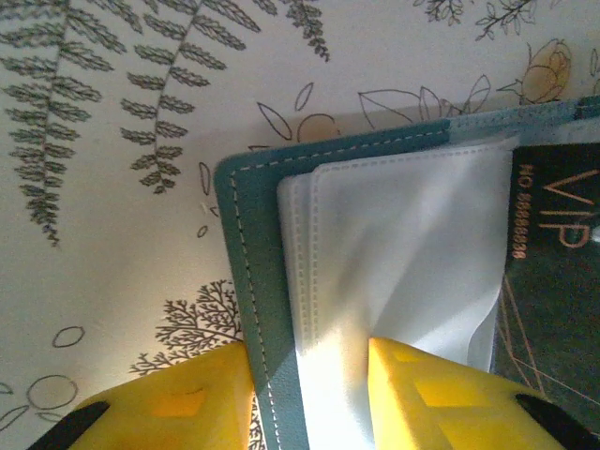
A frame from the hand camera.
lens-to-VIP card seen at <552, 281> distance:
92 mm
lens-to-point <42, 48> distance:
62 mm
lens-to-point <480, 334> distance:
107 mm
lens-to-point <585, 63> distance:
108 mm
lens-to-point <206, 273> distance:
84 mm
